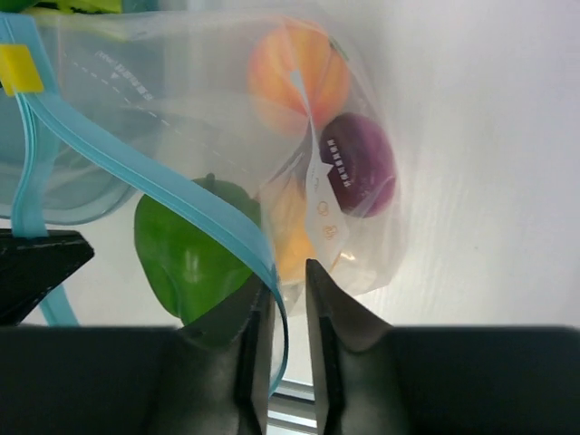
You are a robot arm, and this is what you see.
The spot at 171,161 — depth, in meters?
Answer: Roughly 0.339 m
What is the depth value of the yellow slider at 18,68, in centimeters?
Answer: Roughly 12.5 cm
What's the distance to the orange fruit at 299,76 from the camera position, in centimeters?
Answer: Roughly 29.6 cm
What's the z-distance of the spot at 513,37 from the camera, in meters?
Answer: Roughly 0.274 m
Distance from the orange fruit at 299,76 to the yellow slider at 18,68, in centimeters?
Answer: Roughly 21.0 cm
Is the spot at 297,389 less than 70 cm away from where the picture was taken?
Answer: Yes
